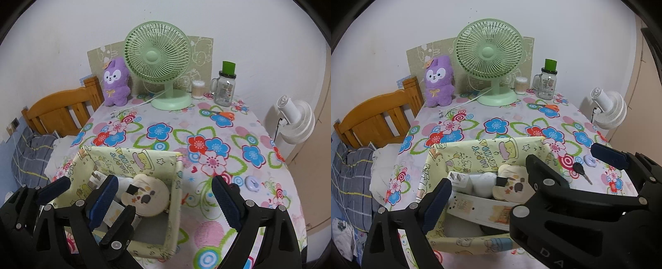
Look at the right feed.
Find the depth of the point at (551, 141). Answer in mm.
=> 339
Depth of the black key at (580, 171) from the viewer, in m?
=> 0.263
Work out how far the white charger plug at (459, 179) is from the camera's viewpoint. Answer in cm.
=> 20.2
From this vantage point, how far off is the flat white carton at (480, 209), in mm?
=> 176
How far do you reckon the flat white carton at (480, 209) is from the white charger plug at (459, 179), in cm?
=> 6.1
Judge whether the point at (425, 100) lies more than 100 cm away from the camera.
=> nope
